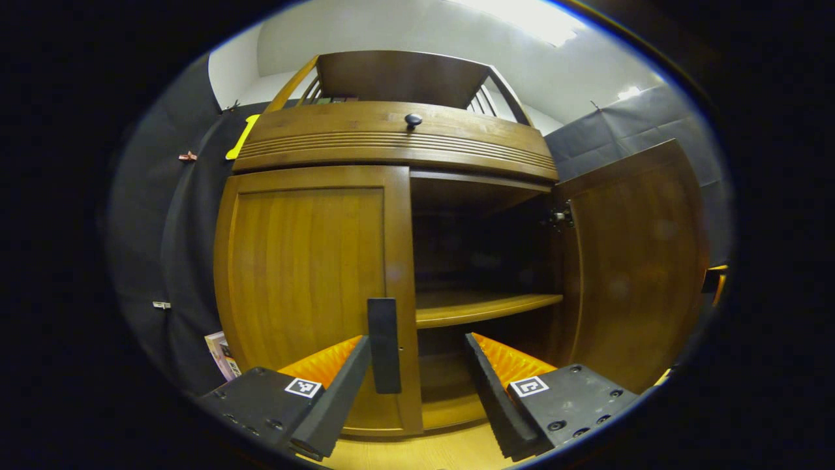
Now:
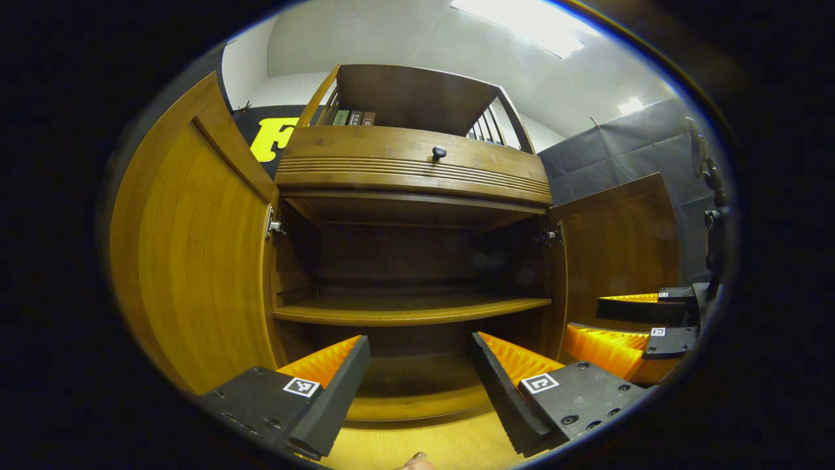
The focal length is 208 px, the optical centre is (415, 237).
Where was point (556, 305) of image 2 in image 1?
[568, 302]
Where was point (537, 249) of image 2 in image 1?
[545, 235]
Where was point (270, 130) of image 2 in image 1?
hidden
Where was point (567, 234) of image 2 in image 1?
[578, 215]
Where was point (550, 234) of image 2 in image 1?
[558, 215]
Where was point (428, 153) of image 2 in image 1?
[401, 123]
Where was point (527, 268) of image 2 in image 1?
[533, 259]
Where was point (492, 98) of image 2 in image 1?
[484, 78]
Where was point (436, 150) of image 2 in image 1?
[409, 118]
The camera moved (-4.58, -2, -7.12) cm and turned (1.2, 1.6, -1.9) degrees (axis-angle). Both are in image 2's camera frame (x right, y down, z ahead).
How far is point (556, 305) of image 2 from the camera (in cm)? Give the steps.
In image 1: (568, 302)
Lens distortion: too large to triangulate
Depth ≈ 34.5 cm
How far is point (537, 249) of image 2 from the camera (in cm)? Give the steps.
In image 1: (545, 235)
Lens distortion: too large to triangulate
Depth ≈ 42.9 cm
